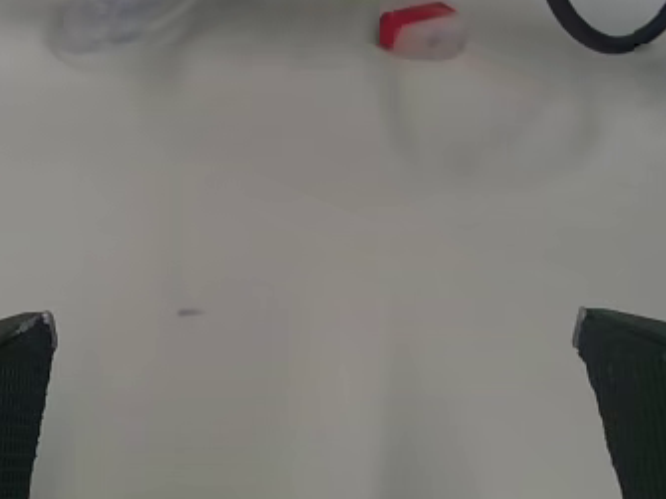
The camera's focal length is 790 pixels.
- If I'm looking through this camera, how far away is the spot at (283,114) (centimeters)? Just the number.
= 28.2
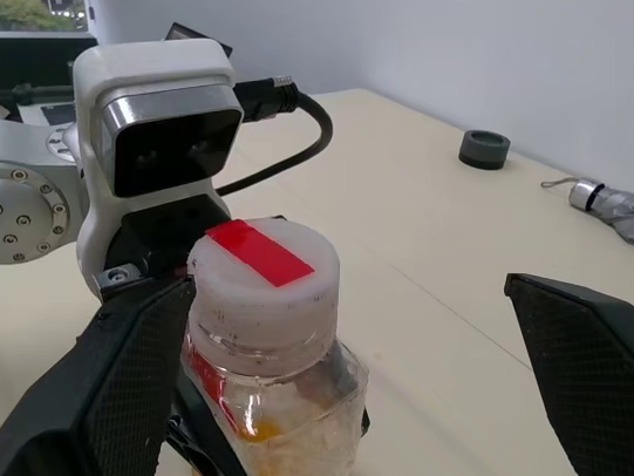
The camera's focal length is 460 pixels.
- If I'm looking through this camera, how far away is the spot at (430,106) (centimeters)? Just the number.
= 83.0
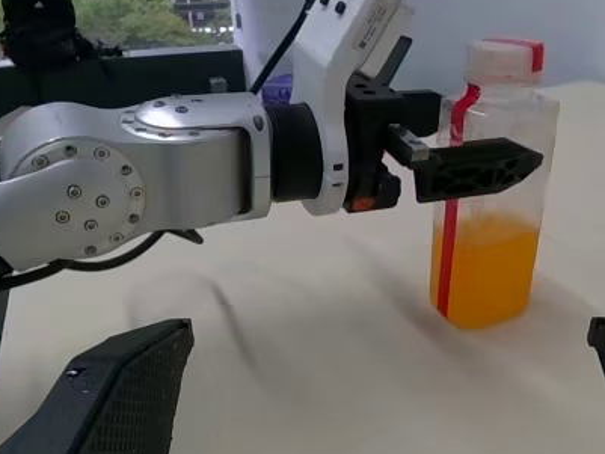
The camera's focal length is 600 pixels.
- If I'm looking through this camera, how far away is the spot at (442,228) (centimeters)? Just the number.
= 34.4
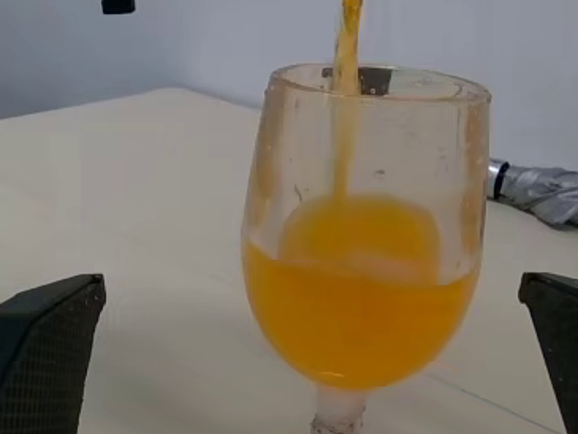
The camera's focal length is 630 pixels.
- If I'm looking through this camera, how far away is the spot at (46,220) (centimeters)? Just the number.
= 48.4
